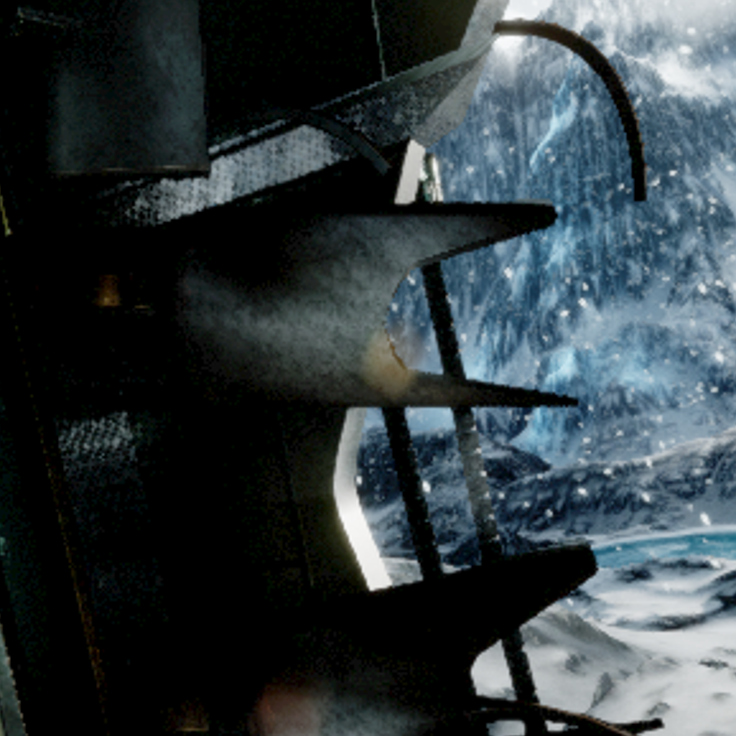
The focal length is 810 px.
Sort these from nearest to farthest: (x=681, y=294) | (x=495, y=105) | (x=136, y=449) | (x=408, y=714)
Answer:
(x=408, y=714) → (x=136, y=449) → (x=681, y=294) → (x=495, y=105)

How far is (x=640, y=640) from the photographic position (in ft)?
25.1

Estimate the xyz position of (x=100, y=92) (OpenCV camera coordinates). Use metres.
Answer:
(-0.46, -0.46, 1.51)

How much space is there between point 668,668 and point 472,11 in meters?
3.76

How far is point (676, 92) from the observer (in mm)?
42833

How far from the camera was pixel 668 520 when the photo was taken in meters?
14.5

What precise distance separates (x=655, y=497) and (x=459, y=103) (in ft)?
49.6

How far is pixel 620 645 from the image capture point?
681 cm

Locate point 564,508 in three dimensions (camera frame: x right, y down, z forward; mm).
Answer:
(3978, 2906, 16373)

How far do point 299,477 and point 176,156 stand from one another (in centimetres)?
61

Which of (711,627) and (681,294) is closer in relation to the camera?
(711,627)

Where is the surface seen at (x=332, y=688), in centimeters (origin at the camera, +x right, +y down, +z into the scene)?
(-6, 57, 136)

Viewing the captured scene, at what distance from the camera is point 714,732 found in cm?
340

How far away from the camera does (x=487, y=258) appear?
48.5 meters

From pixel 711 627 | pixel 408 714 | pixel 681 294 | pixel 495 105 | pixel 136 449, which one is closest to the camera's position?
pixel 408 714

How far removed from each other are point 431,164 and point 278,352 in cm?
52

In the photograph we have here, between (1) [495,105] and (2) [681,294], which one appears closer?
(2) [681,294]

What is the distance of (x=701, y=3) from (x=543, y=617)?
52.2 m

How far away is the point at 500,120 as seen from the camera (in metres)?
52.4

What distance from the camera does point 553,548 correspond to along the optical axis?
1506 mm

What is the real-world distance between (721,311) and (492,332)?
13.8 metres

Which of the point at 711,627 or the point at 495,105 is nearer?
the point at 711,627

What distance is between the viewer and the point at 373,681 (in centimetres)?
136
